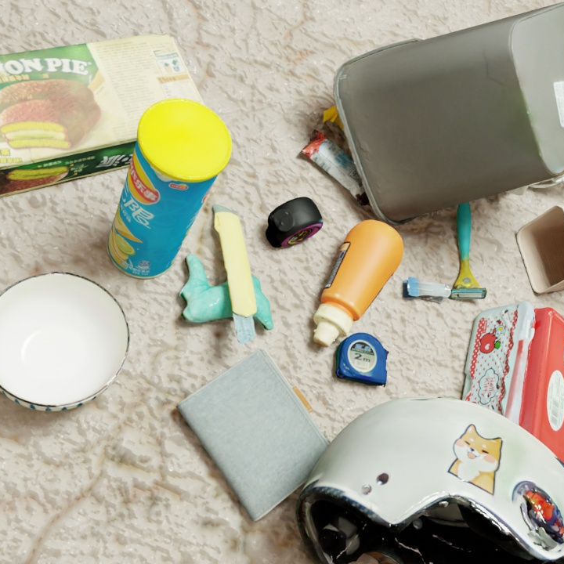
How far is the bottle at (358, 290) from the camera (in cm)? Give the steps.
Edges: (391, 226), (314, 342)
Real span parallel to the image plane ~ 14.8 cm
Span in the image = sqrt((391 - 314)**2 + (342 - 226)**2) = 139 px
Focal length ~ 720 px
Depth = focal length * real span / span in the image = 720 * 14.8 / 139 = 76.7 cm
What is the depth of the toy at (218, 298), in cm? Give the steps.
Edges: (180, 296), (266, 296)
Real span parallel to the image plane ~ 8.6 cm
Span in the image = 266 - 180 = 86 px
Depth = focal length * real span / span in the image = 720 * 8.6 / 86 = 72.0 cm
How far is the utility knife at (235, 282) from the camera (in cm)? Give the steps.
Edges: (223, 206), (252, 340)
Real span parallel to the image plane ~ 13.6 cm
Span in the image = sqrt((252 - 223)**2 + (340 - 206)**2) = 137 px
Depth = focal length * real span / span in the image = 720 * 13.6 / 137 = 71.5 cm
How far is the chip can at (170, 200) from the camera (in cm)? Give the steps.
Edges: (194, 101), (147, 278)
Real span parallel to the image plane ~ 16.1 cm
Span in the image = sqrt((194 - 147)**2 + (278 - 101)**2) = 183 px
Depth = focal length * real span / span in the image = 720 * 16.1 / 183 = 63.3 cm
